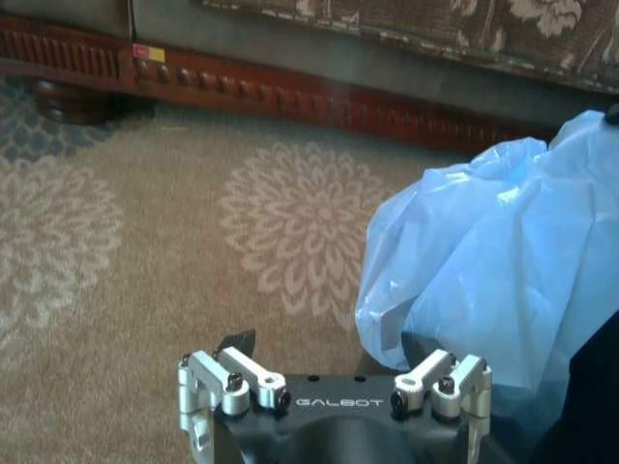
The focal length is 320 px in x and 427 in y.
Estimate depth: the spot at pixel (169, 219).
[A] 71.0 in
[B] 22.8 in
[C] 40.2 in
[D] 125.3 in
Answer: B
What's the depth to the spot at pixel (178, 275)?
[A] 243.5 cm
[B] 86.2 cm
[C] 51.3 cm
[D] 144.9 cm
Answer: C
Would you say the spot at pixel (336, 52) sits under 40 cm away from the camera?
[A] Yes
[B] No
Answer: B
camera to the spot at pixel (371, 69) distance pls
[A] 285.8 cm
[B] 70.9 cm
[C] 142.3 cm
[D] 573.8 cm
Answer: B
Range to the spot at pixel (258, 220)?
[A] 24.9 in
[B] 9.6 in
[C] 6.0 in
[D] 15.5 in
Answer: A
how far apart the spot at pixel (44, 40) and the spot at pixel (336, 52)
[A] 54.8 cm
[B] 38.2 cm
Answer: A
